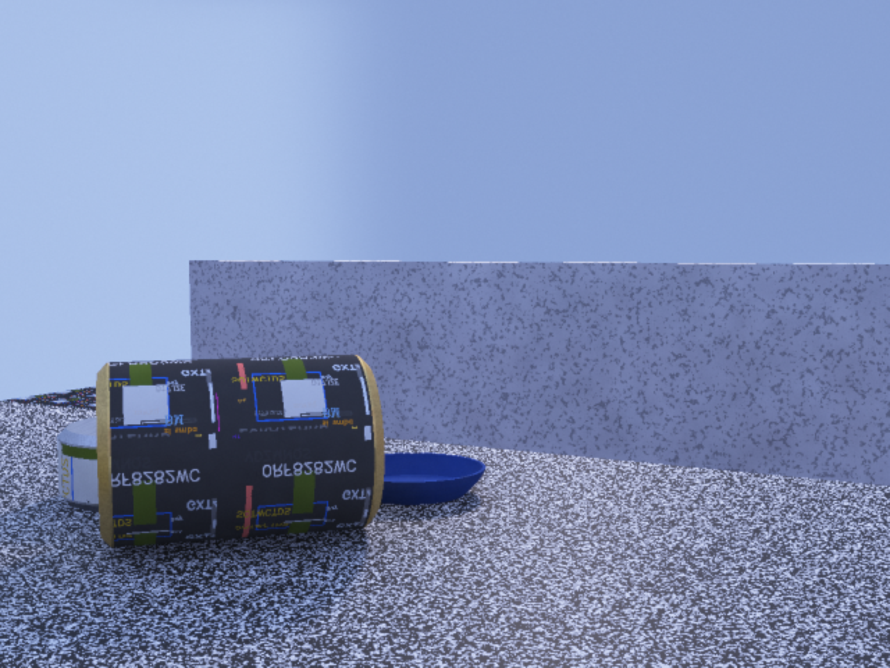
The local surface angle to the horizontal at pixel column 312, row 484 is 74°.
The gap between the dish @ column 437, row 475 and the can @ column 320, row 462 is 1.0 cm.
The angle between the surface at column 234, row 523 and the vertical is 45°.
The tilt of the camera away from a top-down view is 85°.
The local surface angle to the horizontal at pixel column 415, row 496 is 48°.
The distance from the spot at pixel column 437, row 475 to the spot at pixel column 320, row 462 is 14.1 cm.
